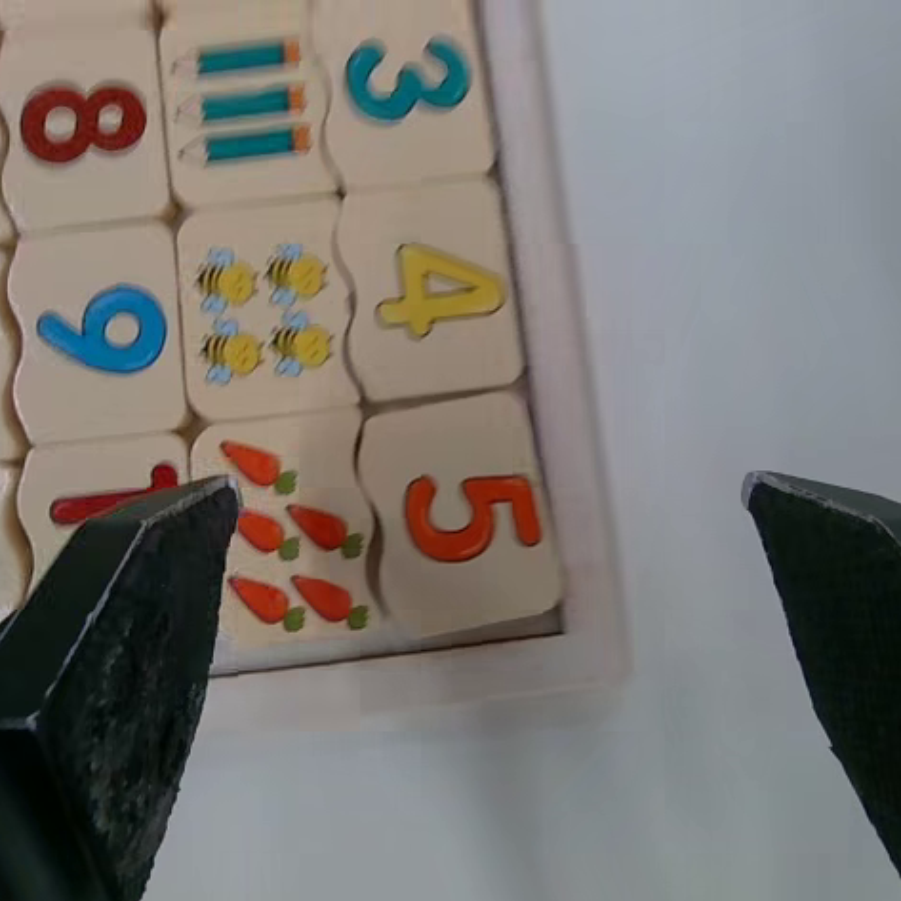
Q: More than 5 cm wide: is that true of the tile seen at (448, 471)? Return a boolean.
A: False
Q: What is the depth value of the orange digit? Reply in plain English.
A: The depth is 12 cm.
